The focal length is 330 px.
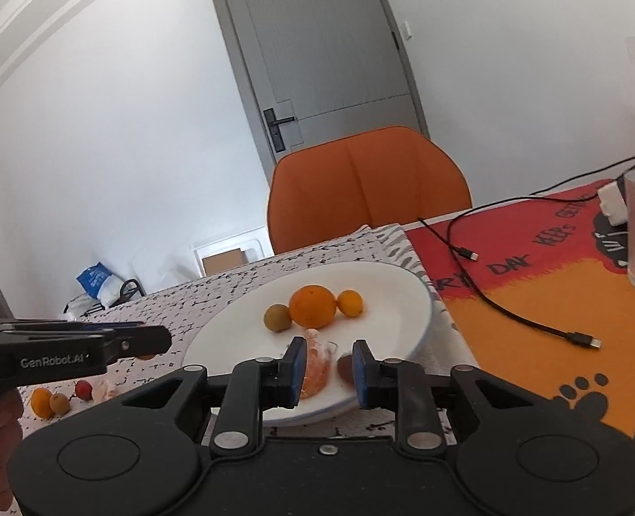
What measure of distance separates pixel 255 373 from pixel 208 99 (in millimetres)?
1798

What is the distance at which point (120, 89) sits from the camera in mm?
1490

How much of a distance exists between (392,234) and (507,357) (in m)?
0.29

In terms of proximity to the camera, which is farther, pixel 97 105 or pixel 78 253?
pixel 78 253

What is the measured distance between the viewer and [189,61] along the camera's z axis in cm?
146.4

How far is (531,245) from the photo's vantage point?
0.33 meters

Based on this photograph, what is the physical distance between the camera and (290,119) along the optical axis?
1.59 metres

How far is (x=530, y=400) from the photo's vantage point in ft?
0.20

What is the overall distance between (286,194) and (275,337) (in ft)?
1.58

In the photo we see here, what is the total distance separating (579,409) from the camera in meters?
0.13

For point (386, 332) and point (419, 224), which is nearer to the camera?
point (386, 332)

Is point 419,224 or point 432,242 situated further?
point 419,224

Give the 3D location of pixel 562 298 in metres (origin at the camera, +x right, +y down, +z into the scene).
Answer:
(0.217, 0.034, 0.231)

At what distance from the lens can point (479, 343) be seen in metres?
0.23

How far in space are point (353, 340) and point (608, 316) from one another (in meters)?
0.22

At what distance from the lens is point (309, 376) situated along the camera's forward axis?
0.711 ft

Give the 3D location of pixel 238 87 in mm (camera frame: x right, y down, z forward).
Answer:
(-419, -892, 1527)

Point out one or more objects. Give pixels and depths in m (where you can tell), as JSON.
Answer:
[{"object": "lychee", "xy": [345, 367]}, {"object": "longan", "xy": [60, 403]}, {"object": "segment", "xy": [106, 390], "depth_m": 0.266}]
